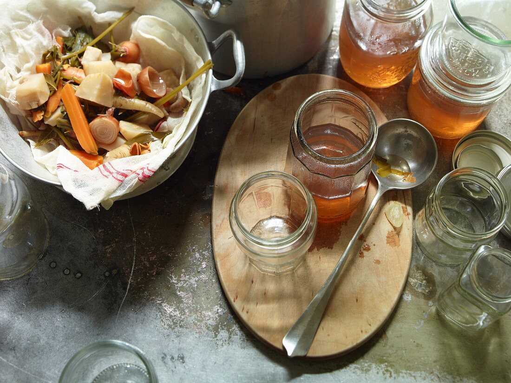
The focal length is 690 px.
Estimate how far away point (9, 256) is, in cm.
77.5
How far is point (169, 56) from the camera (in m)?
0.80
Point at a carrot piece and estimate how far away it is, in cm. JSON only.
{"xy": [78, 119], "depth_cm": 74.9}
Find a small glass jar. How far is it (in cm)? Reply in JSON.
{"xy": [333, 149], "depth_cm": 77.1}
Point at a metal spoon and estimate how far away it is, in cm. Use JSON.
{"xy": [400, 155], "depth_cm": 78.6}
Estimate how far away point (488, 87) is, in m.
0.73
